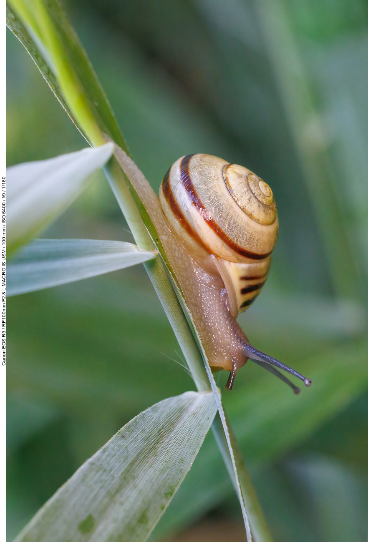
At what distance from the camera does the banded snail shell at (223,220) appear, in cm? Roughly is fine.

7cm

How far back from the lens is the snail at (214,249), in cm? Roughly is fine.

7cm

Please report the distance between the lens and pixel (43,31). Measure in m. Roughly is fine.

0.05m

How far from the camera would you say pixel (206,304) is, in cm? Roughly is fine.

7cm

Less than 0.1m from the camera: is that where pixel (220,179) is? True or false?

true

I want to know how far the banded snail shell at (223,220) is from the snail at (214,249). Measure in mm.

5mm

